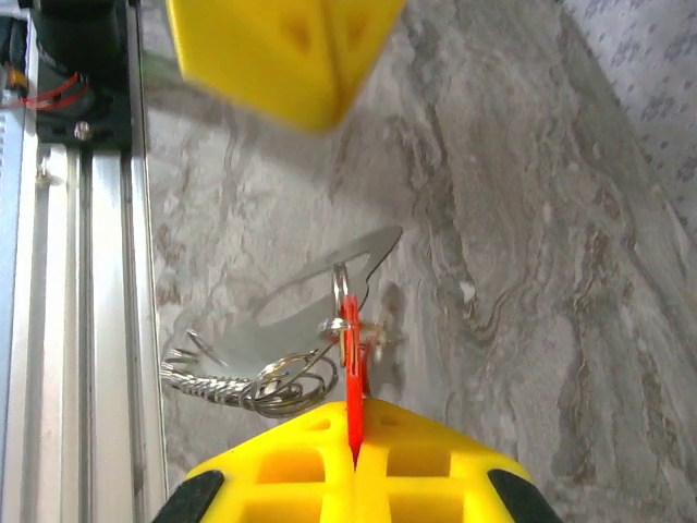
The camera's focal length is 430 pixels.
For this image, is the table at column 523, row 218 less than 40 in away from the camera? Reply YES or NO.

YES

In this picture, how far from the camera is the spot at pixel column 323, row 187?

42.6 cm

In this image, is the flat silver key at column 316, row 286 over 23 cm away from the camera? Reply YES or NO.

YES

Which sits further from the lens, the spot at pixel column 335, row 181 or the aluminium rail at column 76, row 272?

the spot at pixel column 335, row 181

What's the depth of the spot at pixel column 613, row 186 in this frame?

59.6 cm

